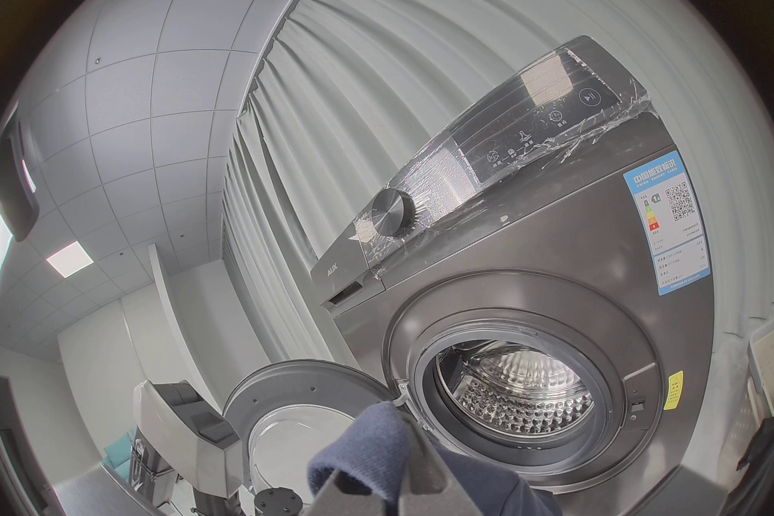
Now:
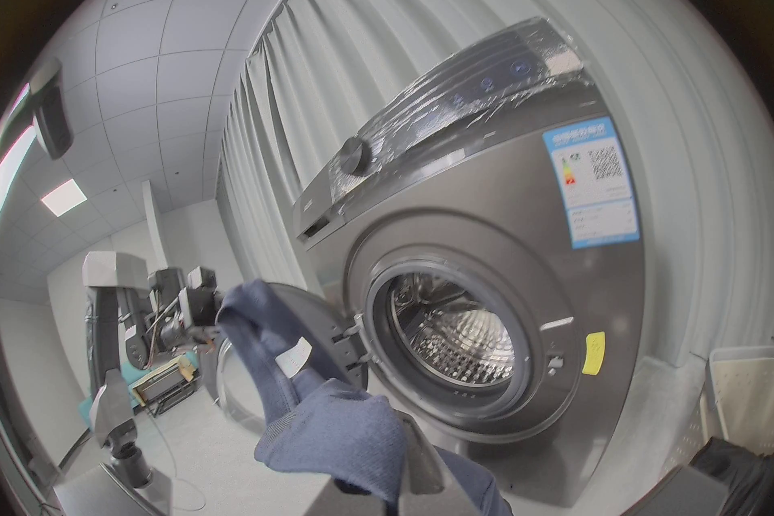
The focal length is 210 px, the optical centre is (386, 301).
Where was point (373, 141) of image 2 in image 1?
[416, 193]
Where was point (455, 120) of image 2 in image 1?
[527, 162]
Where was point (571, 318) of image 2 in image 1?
[653, 364]
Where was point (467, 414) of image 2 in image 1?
[540, 471]
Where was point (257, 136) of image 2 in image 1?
[259, 196]
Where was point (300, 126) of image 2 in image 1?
[301, 182]
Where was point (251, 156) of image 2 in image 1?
[255, 216]
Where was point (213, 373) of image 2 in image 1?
[242, 458]
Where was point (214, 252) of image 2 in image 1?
[225, 312]
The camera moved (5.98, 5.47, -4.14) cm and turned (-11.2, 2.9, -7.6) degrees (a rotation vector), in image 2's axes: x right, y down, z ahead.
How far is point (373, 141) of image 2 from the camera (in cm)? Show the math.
In image 1: (416, 193)
Lens distortion: too large to triangulate
Depth ≈ 24.5 cm
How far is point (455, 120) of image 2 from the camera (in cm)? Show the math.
In image 1: (527, 162)
Lens distortion: too large to triangulate
Depth ≈ 16.4 cm
